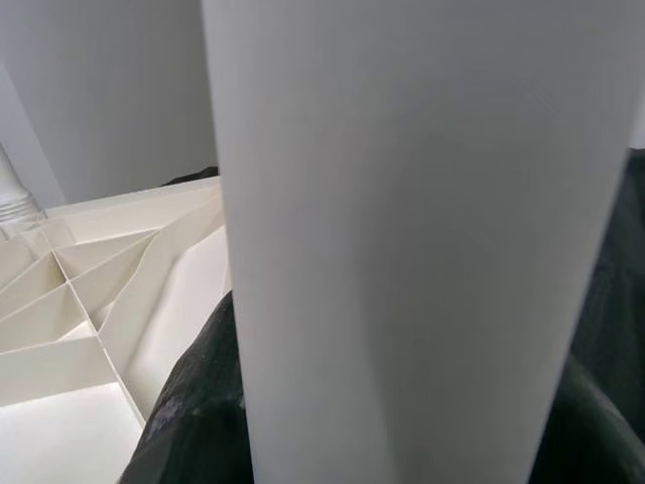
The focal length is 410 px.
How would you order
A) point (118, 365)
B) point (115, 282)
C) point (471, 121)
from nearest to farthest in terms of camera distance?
point (471, 121) → point (118, 365) → point (115, 282)

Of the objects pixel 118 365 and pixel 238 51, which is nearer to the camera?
pixel 238 51

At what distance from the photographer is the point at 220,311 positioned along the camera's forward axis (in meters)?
0.069

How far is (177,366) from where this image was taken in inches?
2.50

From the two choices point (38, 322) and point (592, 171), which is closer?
point (592, 171)

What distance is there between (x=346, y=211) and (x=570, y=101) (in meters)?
0.027

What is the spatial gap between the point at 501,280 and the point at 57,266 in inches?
16.60

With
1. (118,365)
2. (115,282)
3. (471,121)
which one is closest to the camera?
(471,121)

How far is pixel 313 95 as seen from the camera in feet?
0.144

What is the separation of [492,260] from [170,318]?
0.268 metres

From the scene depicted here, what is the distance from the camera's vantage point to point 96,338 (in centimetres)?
24.5

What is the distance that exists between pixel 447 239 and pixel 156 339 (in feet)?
0.830

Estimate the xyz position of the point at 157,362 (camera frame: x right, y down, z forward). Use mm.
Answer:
(-98, 74, 236)

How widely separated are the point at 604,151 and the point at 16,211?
0.551 metres

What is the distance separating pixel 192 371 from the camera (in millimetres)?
60

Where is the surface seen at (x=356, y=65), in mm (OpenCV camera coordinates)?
(3, -18, 41)

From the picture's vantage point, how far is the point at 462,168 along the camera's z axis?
45mm

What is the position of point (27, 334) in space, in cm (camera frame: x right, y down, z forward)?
(-20.1, 6.6, 27.1)

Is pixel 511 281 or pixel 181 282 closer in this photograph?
pixel 511 281

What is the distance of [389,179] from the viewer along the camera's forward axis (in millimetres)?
46

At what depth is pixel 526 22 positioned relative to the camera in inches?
1.57

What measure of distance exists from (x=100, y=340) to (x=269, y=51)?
0.834 feet

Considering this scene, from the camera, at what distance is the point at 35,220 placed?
1.490 ft
